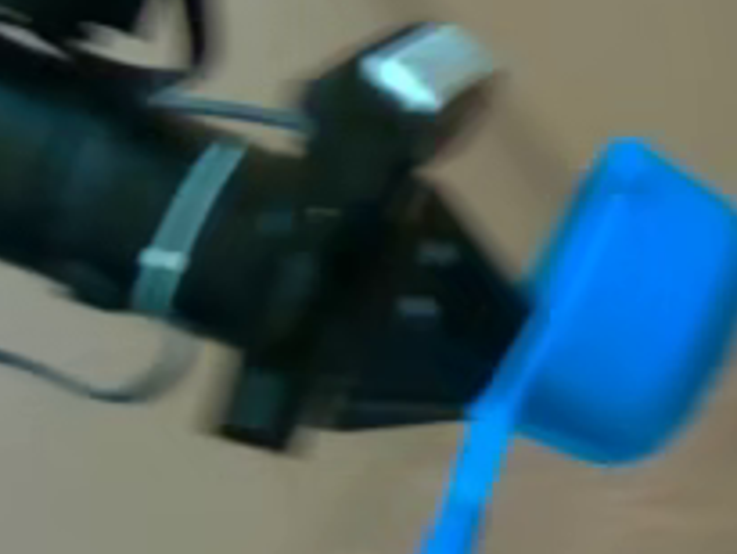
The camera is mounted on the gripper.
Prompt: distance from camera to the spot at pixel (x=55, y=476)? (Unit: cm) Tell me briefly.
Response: Roughly 98.7 centimeters from the viewpoint.

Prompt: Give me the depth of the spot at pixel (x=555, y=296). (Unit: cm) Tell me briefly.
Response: Depth: 29.2 centimeters.

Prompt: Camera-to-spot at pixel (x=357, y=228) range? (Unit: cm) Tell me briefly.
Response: The camera is 31.6 centimeters from the spot at pixel (x=357, y=228).

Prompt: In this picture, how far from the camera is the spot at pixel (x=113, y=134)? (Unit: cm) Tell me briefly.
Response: Looks like 32.2 centimeters.

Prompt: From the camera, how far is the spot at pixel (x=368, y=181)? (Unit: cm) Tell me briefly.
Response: 31.5 centimeters, roughly.

